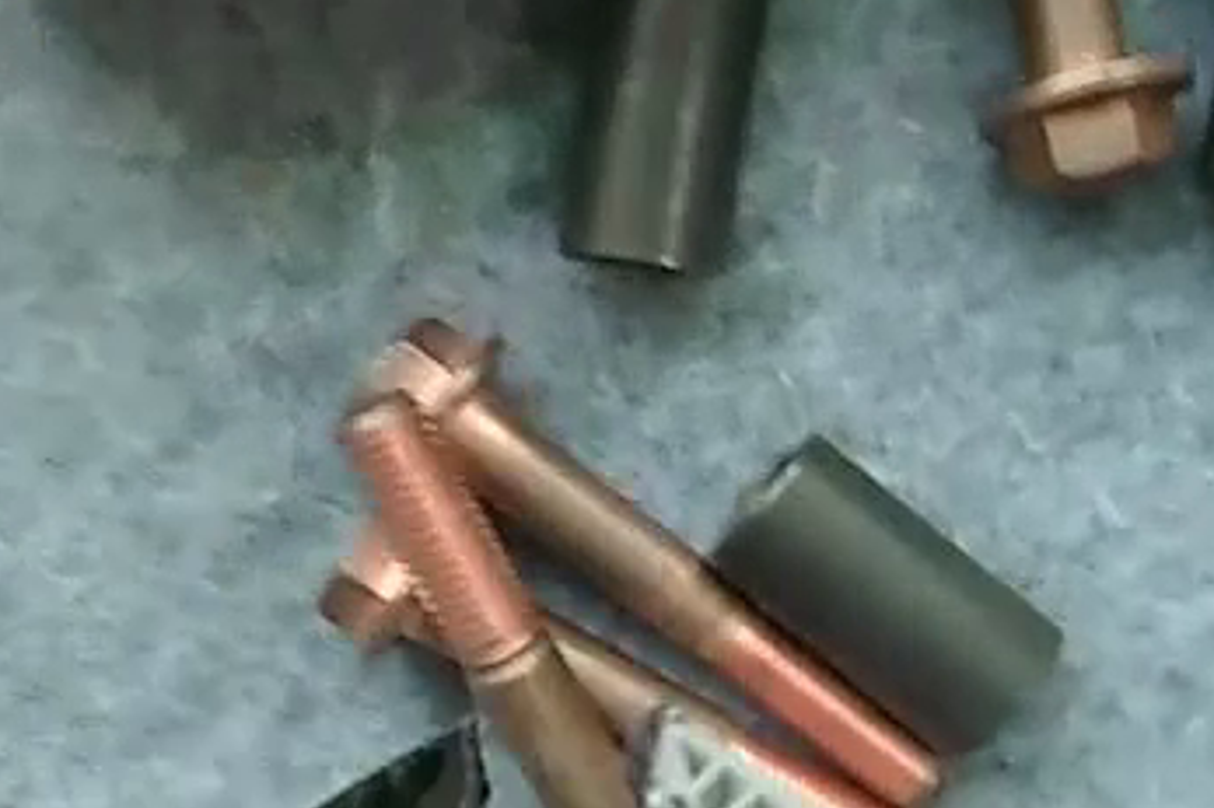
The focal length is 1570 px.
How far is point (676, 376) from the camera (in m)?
0.173
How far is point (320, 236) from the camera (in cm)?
17.6
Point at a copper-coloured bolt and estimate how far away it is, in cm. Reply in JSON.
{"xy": [481, 606], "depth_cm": 15.4}
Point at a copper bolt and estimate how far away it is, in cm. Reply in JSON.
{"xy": [641, 564], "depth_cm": 16.6}
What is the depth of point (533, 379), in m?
0.175
